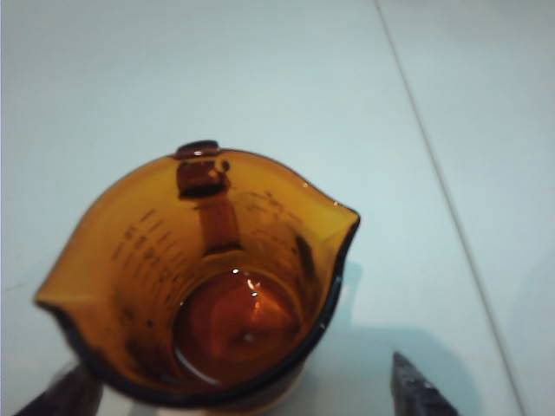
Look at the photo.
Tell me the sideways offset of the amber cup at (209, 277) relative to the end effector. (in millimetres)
Close to 19 mm left.
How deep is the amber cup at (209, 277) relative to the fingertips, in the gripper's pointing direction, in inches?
Roughly 1.8 in ahead of the tips.
